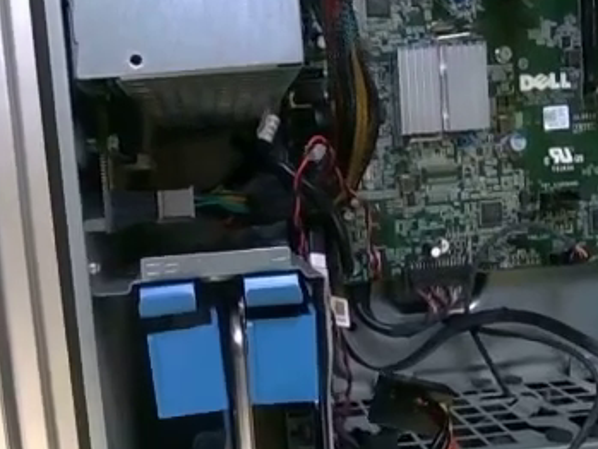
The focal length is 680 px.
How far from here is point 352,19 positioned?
0.890ft

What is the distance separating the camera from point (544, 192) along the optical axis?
353mm

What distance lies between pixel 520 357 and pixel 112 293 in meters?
0.250

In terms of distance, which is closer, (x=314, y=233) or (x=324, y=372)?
(x=324, y=372)

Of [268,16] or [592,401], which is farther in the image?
[592,401]

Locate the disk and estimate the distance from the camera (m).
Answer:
(264,362), 0.202 m

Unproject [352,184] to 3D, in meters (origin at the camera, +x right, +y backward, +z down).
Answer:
(0.022, -0.290, -0.017)

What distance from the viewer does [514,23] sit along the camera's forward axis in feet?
1.145

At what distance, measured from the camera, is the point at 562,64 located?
353 millimetres

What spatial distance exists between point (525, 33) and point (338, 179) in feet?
0.452

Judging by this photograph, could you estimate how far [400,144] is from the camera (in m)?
0.344

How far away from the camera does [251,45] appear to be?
0.189 m

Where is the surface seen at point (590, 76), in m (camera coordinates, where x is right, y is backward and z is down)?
(0.143, -0.349, -0.073)

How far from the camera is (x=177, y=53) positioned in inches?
7.33

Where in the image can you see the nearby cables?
(492, 317)

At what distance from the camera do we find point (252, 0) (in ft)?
0.618

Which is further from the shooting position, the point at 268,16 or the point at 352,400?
the point at 352,400

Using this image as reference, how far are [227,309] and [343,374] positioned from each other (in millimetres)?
156

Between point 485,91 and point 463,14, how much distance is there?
0.131 feet
